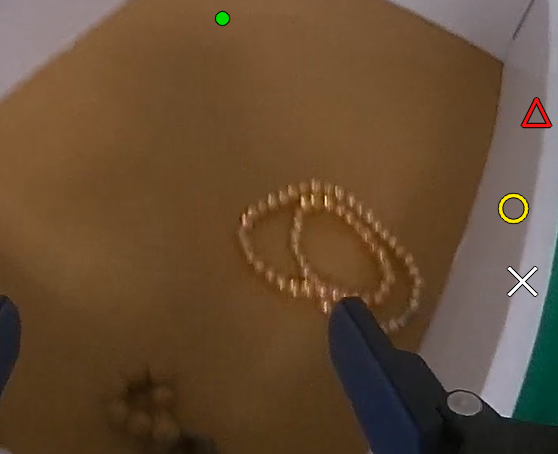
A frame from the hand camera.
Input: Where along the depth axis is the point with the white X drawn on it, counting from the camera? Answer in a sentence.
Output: The distance between the lens and the point with the white X drawn on it is 16.4 centimeters.
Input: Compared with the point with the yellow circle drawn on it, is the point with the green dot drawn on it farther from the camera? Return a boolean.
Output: True
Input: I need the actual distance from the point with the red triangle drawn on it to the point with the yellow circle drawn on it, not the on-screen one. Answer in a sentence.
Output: The distance from the point with the red triangle drawn on it to the point with the yellow circle drawn on it is 6.7 centimeters.
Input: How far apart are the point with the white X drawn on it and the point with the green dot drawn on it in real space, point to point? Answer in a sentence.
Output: In the real scene, the point with the white X drawn on it and the point with the green dot drawn on it are separated by 26.5 centimeters, point to point.
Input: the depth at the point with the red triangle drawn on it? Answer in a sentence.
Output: The point with the red triangle drawn on it sits 23.5 centimeters from the camera.
